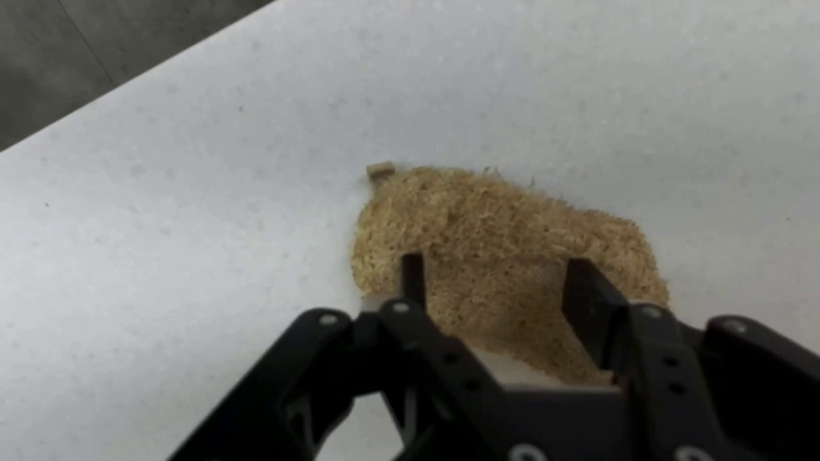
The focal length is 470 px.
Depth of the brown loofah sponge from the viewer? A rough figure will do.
7in
